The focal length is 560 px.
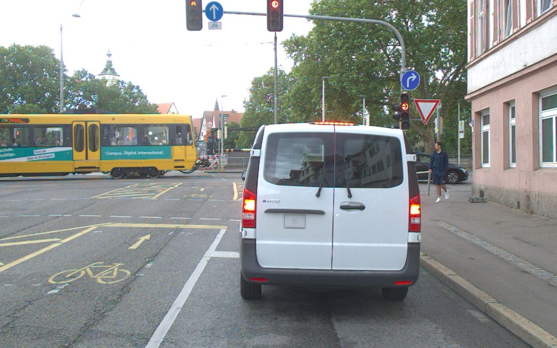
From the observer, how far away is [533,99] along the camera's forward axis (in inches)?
543

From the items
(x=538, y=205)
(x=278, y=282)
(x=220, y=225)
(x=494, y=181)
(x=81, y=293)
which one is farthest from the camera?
(x=494, y=181)

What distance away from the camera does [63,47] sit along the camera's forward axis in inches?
1822

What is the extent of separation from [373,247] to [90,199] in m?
14.2

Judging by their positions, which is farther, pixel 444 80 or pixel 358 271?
pixel 444 80

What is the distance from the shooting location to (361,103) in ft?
160

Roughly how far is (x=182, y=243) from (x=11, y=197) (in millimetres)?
12864

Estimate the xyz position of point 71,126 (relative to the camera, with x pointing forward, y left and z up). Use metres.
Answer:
(33.00, 11.96, 2.61)

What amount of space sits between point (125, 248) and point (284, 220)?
4817 mm

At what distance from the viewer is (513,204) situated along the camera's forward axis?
1526 centimetres

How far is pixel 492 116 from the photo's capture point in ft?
55.5

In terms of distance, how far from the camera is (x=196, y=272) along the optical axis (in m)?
7.50

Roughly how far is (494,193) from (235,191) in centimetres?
951

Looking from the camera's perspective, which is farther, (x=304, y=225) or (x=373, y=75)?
(x=373, y=75)

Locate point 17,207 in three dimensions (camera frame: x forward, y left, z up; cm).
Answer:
(1564, 710, -87)

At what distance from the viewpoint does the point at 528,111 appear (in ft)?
46.5

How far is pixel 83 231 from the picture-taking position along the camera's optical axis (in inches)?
434

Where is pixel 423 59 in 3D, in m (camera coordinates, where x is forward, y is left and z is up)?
(41.77, -10.95, 8.26)

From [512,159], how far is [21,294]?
1362cm

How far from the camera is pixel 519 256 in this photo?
8.64 meters

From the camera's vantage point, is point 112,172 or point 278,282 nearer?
point 278,282

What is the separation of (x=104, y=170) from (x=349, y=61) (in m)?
22.8

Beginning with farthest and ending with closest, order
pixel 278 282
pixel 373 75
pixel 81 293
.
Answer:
pixel 373 75
pixel 81 293
pixel 278 282
